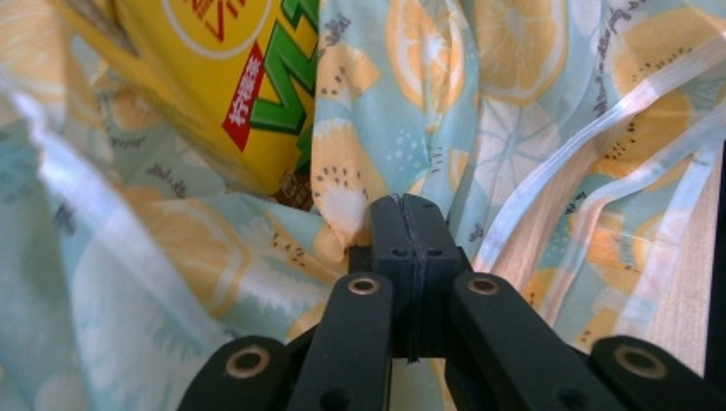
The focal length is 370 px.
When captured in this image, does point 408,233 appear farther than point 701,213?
No

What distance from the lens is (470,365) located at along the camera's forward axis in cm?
6.9

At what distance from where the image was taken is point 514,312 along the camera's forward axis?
0.065 m

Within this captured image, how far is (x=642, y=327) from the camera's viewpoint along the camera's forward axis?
0.127 meters

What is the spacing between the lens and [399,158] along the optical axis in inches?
5.55

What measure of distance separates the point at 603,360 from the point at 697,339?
10.4cm

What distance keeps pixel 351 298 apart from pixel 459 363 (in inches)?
1.00

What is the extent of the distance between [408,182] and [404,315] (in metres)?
0.067

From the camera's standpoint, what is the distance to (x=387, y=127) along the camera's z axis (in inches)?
5.58

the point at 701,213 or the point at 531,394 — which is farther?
the point at 701,213

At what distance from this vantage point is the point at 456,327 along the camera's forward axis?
0.073 meters

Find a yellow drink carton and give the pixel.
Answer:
[221, 84]

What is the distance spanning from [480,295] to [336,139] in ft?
0.246

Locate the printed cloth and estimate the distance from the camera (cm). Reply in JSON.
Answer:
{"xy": [343, 197], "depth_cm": 12.1}

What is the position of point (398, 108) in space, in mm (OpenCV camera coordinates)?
(14, -38, 145)

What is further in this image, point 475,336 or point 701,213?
point 701,213

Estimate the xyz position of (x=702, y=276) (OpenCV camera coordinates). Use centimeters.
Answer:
(12.1, 2.5, 13.1)

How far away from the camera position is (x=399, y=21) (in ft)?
0.514

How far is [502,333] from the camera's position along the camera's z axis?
6.0 cm
